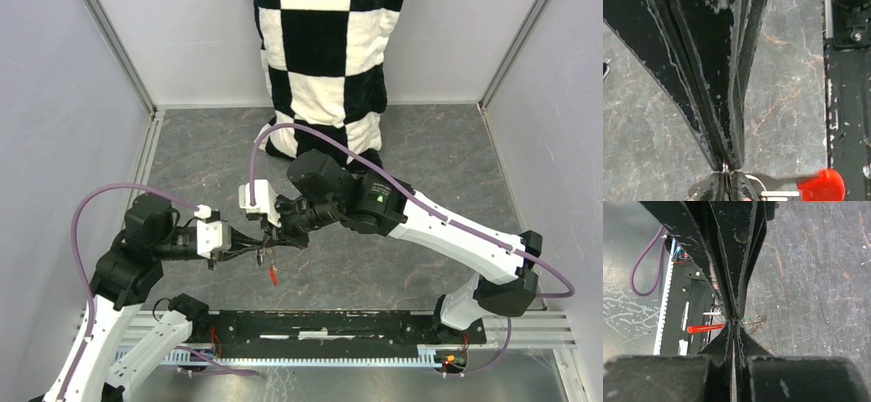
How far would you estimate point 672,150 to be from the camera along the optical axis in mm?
504

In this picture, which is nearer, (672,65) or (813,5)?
(672,65)

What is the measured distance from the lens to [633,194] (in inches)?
18.78

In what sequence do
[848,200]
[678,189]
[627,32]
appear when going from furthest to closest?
[678,189]
[848,200]
[627,32]

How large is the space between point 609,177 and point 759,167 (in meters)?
0.220

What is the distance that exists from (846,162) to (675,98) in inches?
14.79

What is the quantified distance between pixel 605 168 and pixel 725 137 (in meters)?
0.439

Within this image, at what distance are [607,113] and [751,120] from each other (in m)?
0.239

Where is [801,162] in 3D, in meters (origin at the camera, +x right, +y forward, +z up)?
(0.085, 0.455, -0.082)

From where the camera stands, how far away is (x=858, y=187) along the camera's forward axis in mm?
421

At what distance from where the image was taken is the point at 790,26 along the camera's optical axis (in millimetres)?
584

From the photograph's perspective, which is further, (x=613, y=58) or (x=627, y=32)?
(x=613, y=58)

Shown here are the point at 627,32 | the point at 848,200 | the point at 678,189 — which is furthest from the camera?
the point at 678,189

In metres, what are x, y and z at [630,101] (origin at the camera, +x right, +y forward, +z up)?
(-0.173, 0.568, -0.002)

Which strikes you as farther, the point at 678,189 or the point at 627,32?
the point at 678,189

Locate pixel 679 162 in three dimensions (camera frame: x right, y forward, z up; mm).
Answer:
(-82, 490, -89)

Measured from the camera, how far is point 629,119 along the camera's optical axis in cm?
55.0

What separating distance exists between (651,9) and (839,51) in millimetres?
483

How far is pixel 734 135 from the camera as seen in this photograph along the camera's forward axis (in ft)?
0.416

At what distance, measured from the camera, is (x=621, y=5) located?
8.8 cm

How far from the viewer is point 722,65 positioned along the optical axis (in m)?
0.103

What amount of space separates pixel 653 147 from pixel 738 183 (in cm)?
40.9

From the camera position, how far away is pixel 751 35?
14.2 cm
